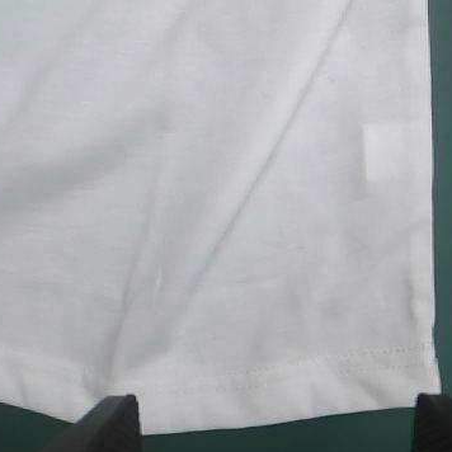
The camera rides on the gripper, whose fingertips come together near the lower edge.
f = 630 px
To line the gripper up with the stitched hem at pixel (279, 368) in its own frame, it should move 0.1 inches to the right and 1.7 inches down.
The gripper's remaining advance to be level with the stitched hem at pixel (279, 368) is 4.2 inches.
